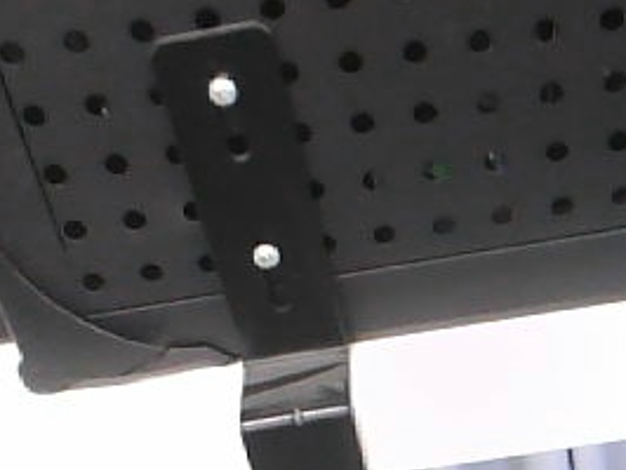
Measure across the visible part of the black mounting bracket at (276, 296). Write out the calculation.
Actual size ~ 3.0 cm
Edge pixels: (231, 308), (334, 283)
Size in the image = sqrt((334 - 231)**2 + (308 - 283)**2) = 106 px
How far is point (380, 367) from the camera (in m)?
0.329
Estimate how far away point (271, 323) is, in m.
0.327
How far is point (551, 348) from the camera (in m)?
0.325
